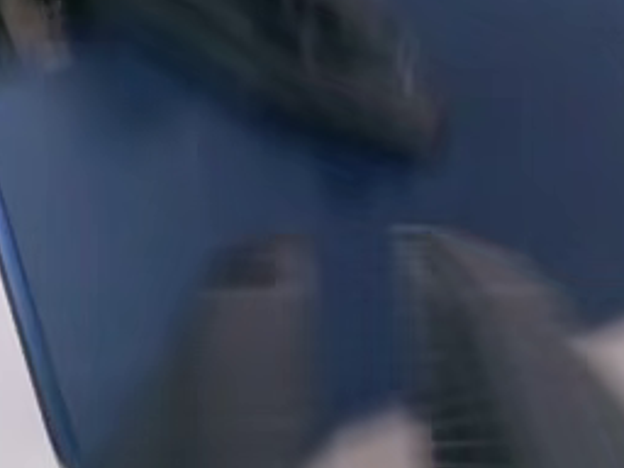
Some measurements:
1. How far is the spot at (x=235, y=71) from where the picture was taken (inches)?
5.5 inches
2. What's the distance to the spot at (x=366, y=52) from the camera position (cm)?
14.4 centimetres
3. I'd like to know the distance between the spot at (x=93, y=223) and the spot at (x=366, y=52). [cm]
4.7 centimetres
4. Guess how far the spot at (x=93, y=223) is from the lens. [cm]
13.7 centimetres
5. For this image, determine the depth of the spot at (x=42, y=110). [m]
0.143 metres
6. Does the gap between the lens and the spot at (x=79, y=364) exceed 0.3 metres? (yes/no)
no
